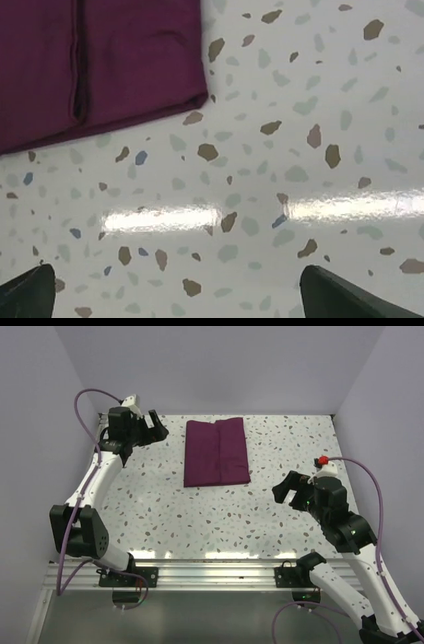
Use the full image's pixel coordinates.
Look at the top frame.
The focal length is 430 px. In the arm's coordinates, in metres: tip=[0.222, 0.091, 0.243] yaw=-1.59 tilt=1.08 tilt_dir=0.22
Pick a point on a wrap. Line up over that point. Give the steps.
Wrap: pixel (89, 43)
Spot straight below the gripper: (292, 285)
Offset right in the picture ≈ -0.193 m
Offset up in the picture ≈ 0.251 m
Picture right, in the arm's axes = (cos(yaw), sin(yaw)) = (cos(-1.59), sin(-1.59)) = (-0.019, -1.000)
Picture up, in the arm's axes = (-sin(yaw), cos(yaw)) = (1.000, -0.019)
Move = offset right × picture right + offset up × picture up = -0.193 × (-0.019, -1.000) + 0.251 × (1.000, -0.019) = (0.255, 0.188) m
New position = tip + move = (0.222, 0.091) + (0.255, 0.188) = (0.477, 0.279) m
Distance to move = √(0.255² + 0.188²) = 0.317 m
Lined up before moving (within 0.02 m)? 0.317 ≥ 0.02, so no
